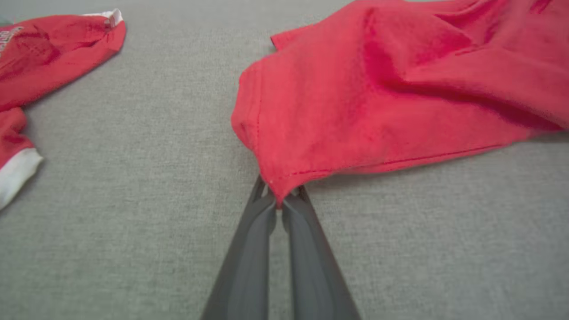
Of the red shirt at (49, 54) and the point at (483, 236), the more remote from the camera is the red shirt at (49, 54).
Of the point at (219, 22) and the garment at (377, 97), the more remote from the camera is the point at (219, 22).
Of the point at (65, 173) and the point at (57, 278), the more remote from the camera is the point at (65, 173).
